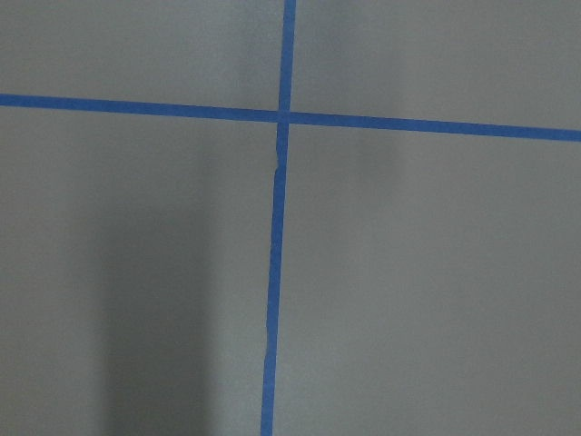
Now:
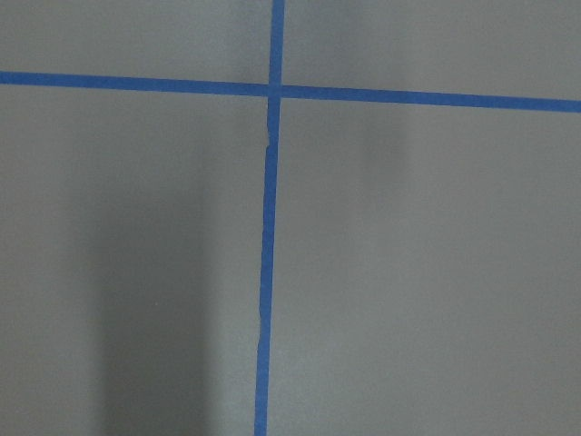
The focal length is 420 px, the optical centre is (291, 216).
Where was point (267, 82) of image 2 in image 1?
[276, 109]
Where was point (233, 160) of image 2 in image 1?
[244, 181]
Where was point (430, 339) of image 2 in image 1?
[429, 354]
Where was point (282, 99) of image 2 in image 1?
[291, 125]
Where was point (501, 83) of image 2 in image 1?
[495, 112]
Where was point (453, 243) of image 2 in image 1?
[450, 263]
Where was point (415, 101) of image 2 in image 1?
[415, 128]
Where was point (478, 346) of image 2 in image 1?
[475, 361]
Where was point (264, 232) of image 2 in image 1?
[272, 250]
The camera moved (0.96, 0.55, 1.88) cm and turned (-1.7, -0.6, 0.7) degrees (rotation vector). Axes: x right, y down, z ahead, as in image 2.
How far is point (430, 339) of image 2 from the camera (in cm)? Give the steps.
Same point in image 1: (429, 354)
Lens distortion: small
With the camera's turn undone = (429, 354) rotated by (1.7, 0.6, -0.7) degrees = (434, 339)
Disparity in x = 434 - 430 = 4 px, too small to triangulate
Estimated depth ≈ 34.8 cm
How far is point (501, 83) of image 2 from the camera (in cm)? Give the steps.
Same point in image 1: (495, 112)
Lens distortion: small
With the camera's turn undone = (495, 112) rotated by (1.7, 0.6, -0.7) degrees = (501, 96)
Disparity in y = 96 - 83 = 13 px
Pixels from centre = 96 - 216 = -120 px
Depth = (focal length * move down - pixels from centre * move ahead) / disparity = (420 * 0.55 - (-120) * 1.88) / 13 = (231 - (-225.6)) / 13 = 456.6 / 13 = 35.1 cm
